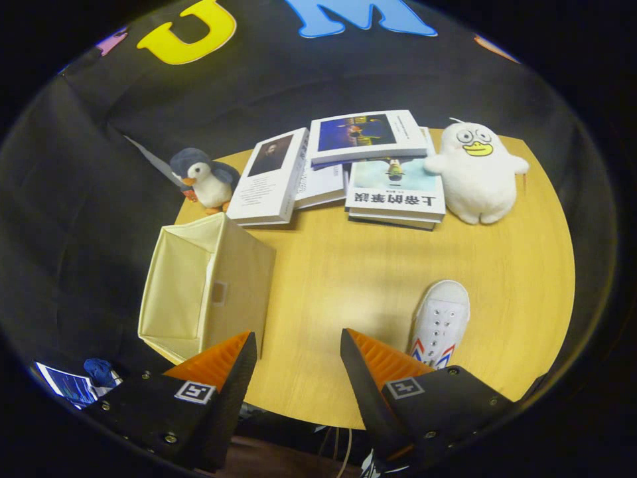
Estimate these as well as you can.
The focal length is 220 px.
Q1. Could you estimate how far the round wooden table seen at <370, 279> is from the camera?
A1. 14.5 in

Q2. How far is the penguin plush seen at <204, 179> from me, looking through this camera?
A2. 18.1 in

Q3. is the spot at pixel <283, 366> more distant from the lens than the spot at pixel <253, 174>
A3. no

